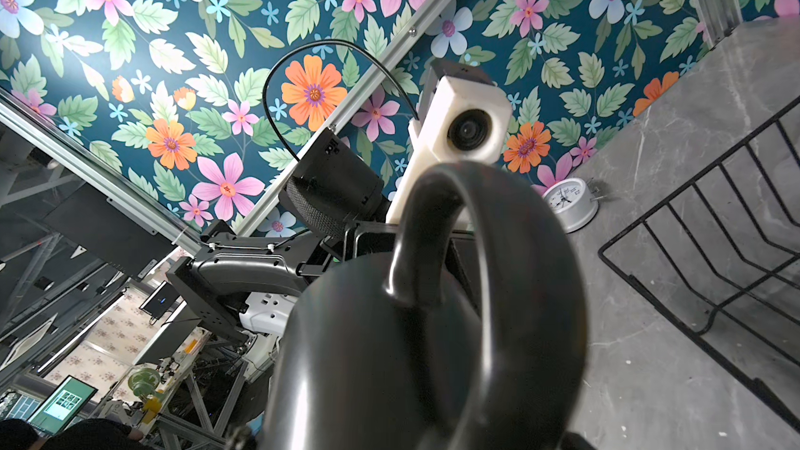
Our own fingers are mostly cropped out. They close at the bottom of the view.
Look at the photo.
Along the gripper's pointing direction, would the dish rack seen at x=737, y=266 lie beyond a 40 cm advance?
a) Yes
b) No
b

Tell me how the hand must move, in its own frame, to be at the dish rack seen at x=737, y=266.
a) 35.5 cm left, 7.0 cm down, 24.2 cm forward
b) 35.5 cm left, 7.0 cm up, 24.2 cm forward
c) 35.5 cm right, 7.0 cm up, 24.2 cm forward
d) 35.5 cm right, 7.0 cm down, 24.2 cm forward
d

